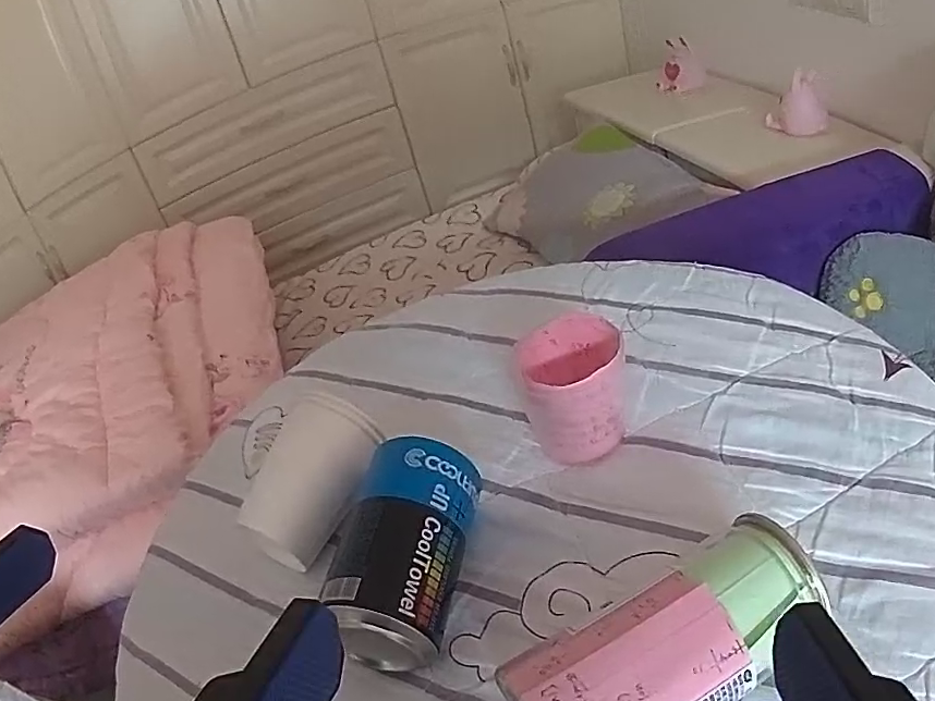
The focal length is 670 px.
Does a leftward nudge carry the white paper cup at (320, 454) away from the centre or toward the centre of the image? Answer in JSON.
=> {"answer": "away from the centre"}
From the camera's view, does putting your hand on the left side of the pink cup at (568, 420) and pushing move the pink cup at (568, 420) toward the white paper cup at (320, 454)? Answer in JSON.
=> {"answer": "no"}
